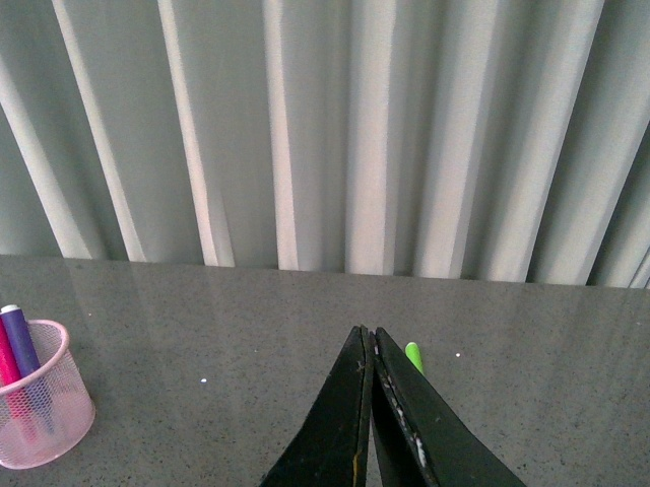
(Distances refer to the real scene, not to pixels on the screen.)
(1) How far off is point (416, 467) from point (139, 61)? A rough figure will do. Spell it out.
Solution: Six hundred four millimetres
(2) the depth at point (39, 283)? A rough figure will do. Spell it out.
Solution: Six hundred eighteen millimetres
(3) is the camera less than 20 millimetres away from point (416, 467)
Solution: No
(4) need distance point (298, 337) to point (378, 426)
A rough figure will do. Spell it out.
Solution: Four hundred forty-one millimetres
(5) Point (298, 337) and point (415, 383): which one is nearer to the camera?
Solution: Point (415, 383)
